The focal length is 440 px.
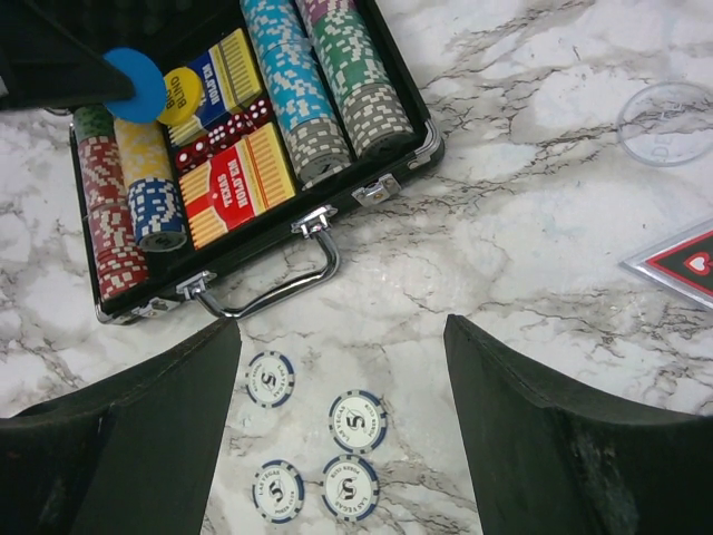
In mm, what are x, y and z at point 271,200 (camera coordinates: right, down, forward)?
(-62, -49, 309)

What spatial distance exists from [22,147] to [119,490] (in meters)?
0.564

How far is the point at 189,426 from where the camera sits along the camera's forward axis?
0.106 meters

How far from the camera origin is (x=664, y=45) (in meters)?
0.258

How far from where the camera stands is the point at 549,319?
0.837ft

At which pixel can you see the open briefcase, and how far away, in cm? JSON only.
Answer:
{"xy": [267, 253], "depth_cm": 33.6}

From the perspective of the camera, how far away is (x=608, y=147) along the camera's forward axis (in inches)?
10.21

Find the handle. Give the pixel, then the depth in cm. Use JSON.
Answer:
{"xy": [280, 295], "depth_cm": 31.7}

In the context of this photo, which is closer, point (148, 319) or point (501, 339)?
point (501, 339)

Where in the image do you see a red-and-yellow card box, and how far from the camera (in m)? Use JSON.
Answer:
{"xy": [235, 181], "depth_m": 0.325}

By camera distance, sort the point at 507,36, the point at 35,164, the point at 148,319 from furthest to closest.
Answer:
the point at 35,164 → the point at 148,319 → the point at 507,36

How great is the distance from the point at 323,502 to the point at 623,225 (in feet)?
0.827

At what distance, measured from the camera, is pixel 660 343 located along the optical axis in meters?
0.232

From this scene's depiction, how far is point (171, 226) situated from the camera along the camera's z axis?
0.330 meters

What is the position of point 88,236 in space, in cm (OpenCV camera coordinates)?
(-22.8, -2.8, 36.5)

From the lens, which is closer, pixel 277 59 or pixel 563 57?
pixel 563 57

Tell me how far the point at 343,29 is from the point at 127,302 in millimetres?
253

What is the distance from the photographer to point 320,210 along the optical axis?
0.286 meters

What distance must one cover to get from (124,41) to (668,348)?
45.6 centimetres

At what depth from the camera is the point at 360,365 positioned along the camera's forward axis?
11.57 inches
